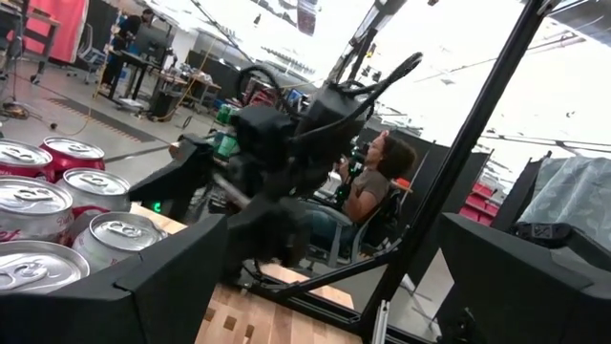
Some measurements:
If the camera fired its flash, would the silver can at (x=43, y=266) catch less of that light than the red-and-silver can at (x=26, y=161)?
No
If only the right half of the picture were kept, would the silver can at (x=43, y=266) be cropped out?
Yes
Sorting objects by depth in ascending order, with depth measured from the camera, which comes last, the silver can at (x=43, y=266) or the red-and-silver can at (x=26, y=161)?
The red-and-silver can
